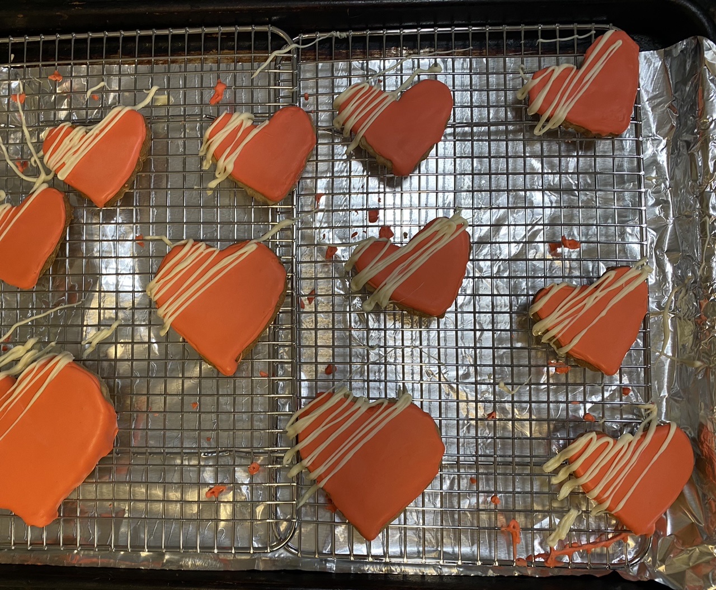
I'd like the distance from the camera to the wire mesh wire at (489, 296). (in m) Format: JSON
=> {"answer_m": 0.37}
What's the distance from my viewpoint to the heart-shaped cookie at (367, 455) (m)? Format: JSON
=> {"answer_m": 0.34}
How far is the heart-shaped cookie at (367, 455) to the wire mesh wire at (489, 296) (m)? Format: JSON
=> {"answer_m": 0.11}
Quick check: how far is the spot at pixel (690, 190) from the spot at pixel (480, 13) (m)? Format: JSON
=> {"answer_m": 0.16}
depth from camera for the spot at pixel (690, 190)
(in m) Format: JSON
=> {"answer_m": 0.37}
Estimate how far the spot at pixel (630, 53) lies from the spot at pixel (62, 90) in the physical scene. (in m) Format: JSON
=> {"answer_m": 0.33}
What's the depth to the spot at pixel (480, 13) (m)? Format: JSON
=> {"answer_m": 0.36}
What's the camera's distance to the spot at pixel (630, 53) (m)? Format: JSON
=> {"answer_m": 0.35}
